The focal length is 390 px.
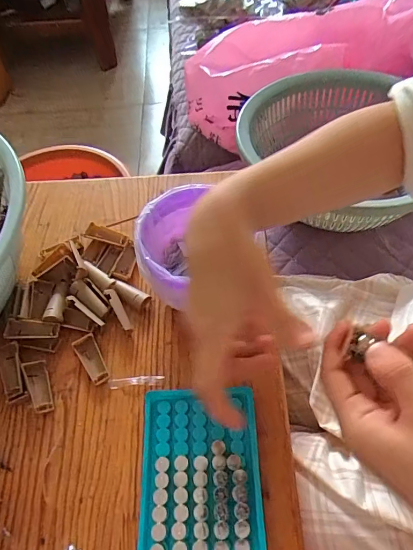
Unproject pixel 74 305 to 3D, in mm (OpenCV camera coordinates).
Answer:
(-134, 31, 401)

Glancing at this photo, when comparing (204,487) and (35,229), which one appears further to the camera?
(35,229)

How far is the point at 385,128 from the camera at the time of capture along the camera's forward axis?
11.38 inches

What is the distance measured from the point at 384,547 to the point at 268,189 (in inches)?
11.02

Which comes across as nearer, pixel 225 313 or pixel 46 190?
pixel 225 313

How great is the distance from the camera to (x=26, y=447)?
34.6 centimetres

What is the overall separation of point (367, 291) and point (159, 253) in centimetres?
23.8

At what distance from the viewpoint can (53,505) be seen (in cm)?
32.0

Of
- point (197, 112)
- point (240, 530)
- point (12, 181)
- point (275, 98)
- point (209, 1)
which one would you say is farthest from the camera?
point (209, 1)

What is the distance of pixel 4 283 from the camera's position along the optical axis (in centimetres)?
36.4

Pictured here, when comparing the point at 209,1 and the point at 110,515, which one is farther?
the point at 209,1

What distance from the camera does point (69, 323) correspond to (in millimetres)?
398

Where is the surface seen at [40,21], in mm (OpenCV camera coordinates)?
(-584, -892, 1390)

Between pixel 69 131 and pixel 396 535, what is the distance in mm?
1499

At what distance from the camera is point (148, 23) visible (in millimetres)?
1732

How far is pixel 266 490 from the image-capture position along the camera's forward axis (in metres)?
0.319

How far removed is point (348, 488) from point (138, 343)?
222 millimetres

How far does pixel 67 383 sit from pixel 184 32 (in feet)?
2.620

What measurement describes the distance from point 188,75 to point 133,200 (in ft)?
1.082

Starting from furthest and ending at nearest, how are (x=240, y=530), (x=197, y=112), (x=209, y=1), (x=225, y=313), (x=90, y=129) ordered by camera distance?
(x=90, y=129) → (x=209, y=1) → (x=197, y=112) → (x=240, y=530) → (x=225, y=313)

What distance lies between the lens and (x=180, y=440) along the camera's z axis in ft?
1.098

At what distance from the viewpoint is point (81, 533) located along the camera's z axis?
0.310m

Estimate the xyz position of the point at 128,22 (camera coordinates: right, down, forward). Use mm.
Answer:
(-329, -1063, 1664)
